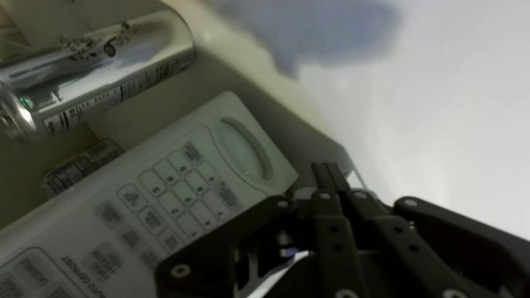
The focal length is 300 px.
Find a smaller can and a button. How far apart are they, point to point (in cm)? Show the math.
Smaller can: pixel (83, 164), depth ≈ 47.7 cm
Button: pixel (129, 195), depth ≈ 18.2 cm
Gap in the image plane ≈ 20.5 cm
Depth gap = 47.7 - 18.2 = 29.5 cm
Total distance = √(gap in the image plane² + depth gap²) = √(20.5² + 29.5²) = 35.9 cm
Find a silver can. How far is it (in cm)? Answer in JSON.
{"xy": [65, 83], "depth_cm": 19.7}
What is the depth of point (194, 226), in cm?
19.7
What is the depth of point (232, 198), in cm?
21.7
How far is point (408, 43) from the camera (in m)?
0.179
